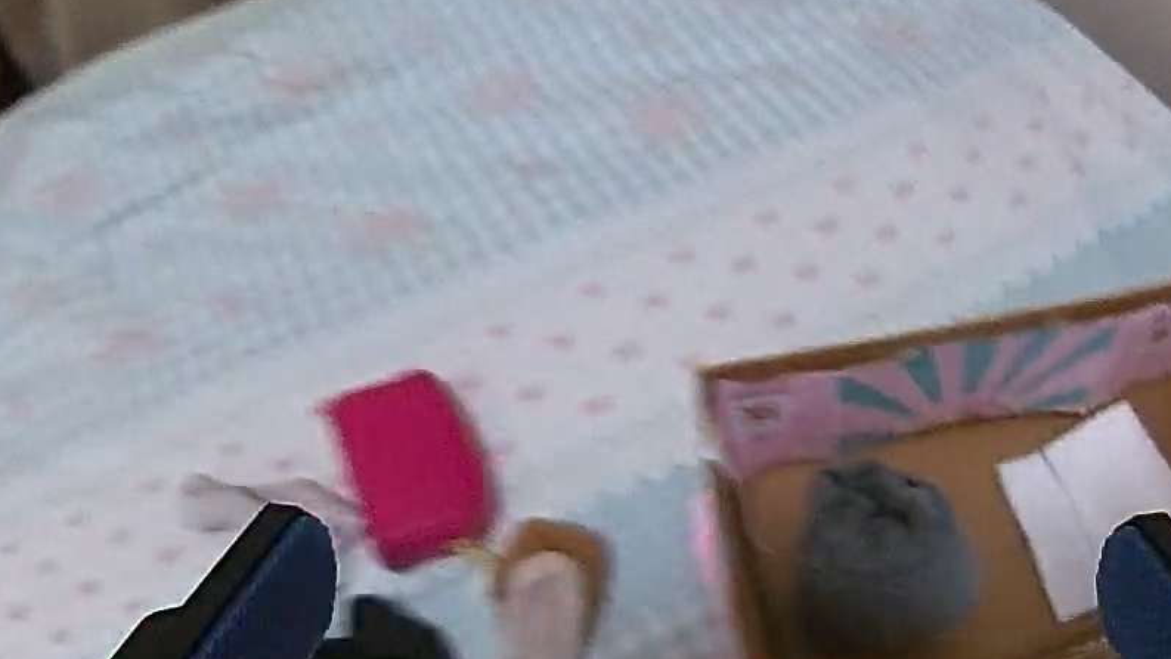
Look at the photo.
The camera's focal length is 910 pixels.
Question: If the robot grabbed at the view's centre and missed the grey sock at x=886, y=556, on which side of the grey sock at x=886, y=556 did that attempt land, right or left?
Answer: left

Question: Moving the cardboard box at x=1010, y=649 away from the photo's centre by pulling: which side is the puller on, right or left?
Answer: right

